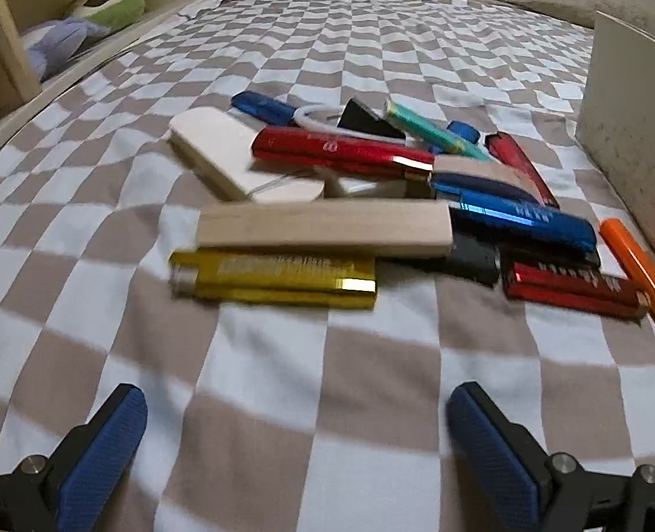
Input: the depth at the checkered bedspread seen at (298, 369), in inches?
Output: Roughly 4.3 in from the viewpoint.
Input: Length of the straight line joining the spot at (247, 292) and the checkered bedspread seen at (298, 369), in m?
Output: Just about 0.033 m.
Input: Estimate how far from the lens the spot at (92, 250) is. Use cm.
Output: 14.4 cm, roughly.
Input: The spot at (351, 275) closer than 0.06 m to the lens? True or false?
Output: false
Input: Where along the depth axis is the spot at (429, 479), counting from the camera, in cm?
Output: Roughly 8.7 cm from the viewpoint.
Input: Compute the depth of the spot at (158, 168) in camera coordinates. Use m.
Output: Roughly 0.173 m.
